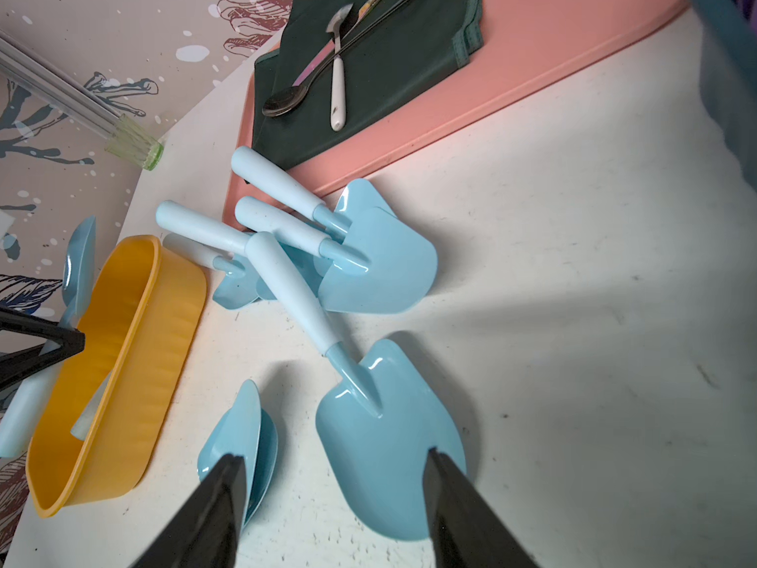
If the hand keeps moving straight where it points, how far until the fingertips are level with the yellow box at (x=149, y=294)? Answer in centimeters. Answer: Approx. 20 cm
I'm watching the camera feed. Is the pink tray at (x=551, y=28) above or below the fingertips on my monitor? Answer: Above
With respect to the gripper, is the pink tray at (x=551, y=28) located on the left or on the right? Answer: Right
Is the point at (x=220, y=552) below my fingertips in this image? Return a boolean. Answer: True
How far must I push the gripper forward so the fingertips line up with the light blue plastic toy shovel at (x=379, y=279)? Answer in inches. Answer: Approx. 5 in
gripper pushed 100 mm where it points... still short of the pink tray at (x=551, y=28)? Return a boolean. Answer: True
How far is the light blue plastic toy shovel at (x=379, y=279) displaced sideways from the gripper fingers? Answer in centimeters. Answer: Right by 3 cm
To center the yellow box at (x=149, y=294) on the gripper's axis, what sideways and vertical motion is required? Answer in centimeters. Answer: Left by 17 cm and down by 6 cm
